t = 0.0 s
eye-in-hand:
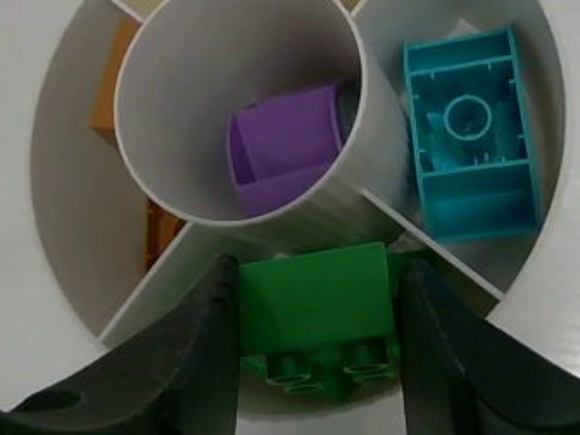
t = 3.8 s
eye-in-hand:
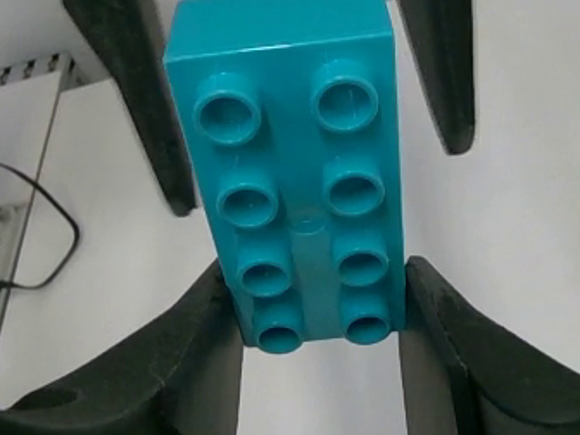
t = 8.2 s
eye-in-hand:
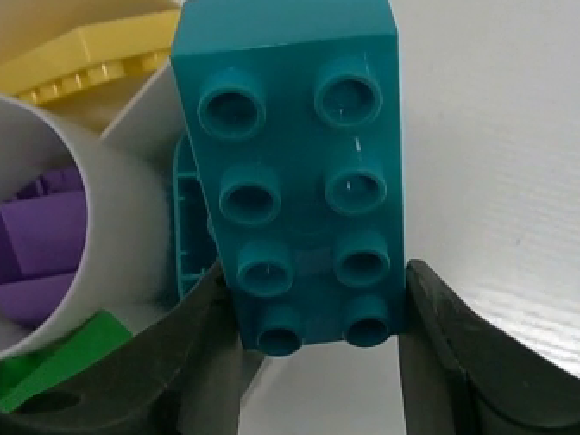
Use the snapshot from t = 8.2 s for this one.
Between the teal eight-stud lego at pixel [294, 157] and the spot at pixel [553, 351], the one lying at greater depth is the spot at pixel [553, 351].
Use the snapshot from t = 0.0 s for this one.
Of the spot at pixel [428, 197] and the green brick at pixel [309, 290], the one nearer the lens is the green brick at pixel [309, 290].
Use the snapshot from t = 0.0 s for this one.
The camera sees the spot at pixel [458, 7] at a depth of 19.3 centimetres.
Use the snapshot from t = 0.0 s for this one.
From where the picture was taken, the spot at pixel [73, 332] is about 28.9 centimetres away.
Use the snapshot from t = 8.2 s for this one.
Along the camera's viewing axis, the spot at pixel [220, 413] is 10.4 centimetres out.
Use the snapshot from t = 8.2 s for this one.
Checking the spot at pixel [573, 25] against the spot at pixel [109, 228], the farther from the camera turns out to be the spot at pixel [573, 25].
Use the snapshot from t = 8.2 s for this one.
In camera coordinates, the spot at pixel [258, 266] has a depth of 11.8 centimetres.
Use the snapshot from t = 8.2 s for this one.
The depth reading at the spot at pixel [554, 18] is 25.7 centimetres.
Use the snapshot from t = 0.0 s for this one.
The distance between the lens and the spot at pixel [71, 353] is 28.8 centimetres.
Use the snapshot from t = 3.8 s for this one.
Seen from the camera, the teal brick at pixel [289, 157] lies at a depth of 10.2 centimetres.
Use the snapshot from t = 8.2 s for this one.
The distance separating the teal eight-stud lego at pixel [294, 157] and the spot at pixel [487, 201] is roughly 17.0 centimetres.
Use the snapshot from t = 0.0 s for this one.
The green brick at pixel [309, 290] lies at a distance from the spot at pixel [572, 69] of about 16.0 centimetres.
